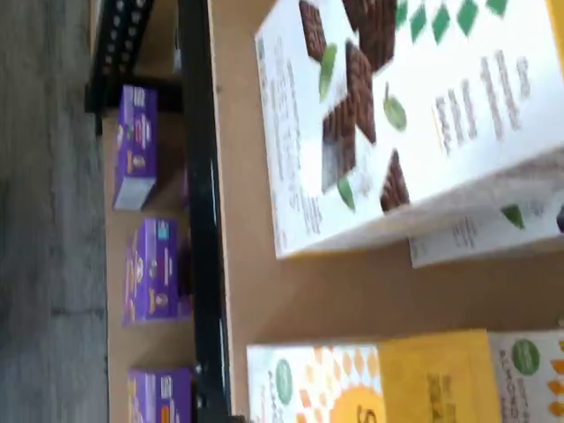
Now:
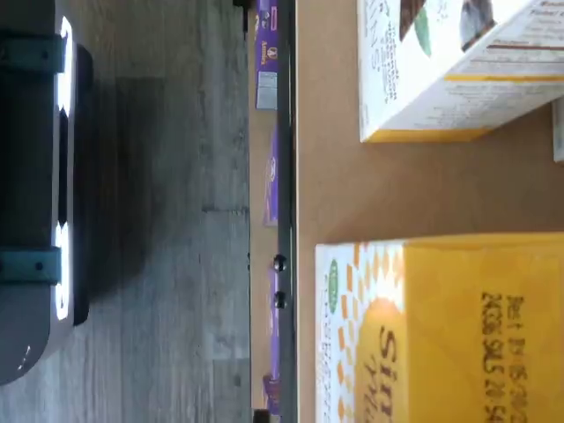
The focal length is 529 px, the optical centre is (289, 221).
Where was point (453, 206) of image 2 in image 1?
[348, 307]
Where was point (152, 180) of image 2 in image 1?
out of view
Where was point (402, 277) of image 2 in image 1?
[378, 370]
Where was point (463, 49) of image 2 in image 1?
[384, 212]
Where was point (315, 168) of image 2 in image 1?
[243, 282]
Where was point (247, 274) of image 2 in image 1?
[102, 380]
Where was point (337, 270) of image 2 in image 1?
[289, 369]
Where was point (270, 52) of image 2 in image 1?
[135, 160]
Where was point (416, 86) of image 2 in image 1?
[340, 228]
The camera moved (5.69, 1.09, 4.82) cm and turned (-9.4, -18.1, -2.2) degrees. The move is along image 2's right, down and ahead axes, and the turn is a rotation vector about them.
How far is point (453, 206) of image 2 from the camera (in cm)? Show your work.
In image 1: (348, 307)
Lens distortion: small
Without the rotation = (348, 307) rotated by (9.4, 18.1, 2.2) degrees = (526, 228)
Parallax in x = 526 − 453 = 73 px
Pixels from centre = 526 − 289 = 237 px
Depth = (focal length × move right − pixels from centre × move ahead) ÷ parallax = (529 × 5.69 − 237 × 4.82) ÷ 73 = (3010.01 − 1142.34) ÷ 73 = 1867.67 ÷ 73 = 25.6 cm
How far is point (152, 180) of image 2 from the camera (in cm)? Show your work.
In image 1: out of view, so can't triangulate
Estimated depth ≈ 97.1 cm
